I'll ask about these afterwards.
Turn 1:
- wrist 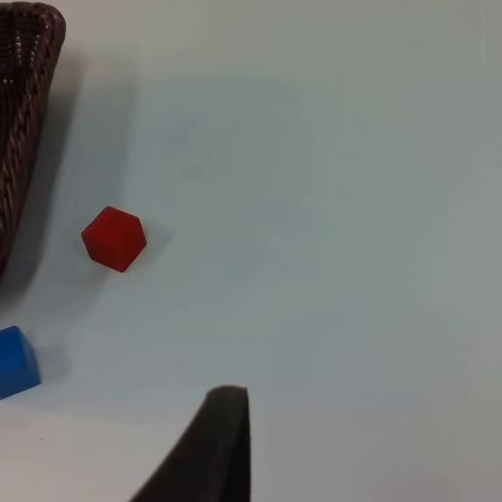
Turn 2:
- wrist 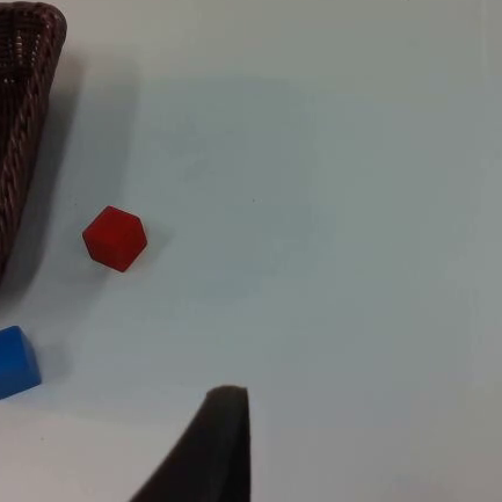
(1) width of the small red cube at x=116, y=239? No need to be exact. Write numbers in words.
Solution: four centimetres
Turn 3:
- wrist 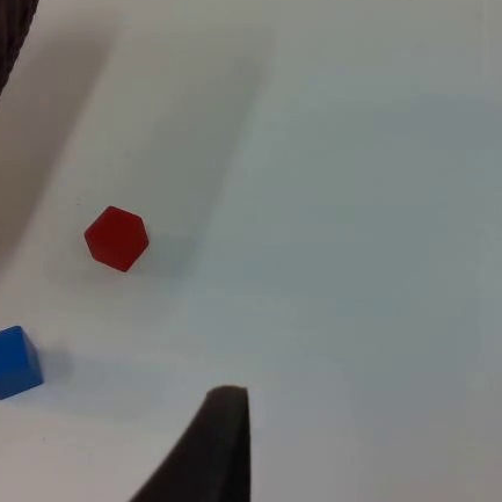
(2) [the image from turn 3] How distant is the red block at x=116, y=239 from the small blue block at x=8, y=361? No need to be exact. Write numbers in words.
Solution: eleven centimetres
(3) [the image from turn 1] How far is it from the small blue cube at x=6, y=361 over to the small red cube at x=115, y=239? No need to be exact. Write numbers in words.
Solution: eleven centimetres
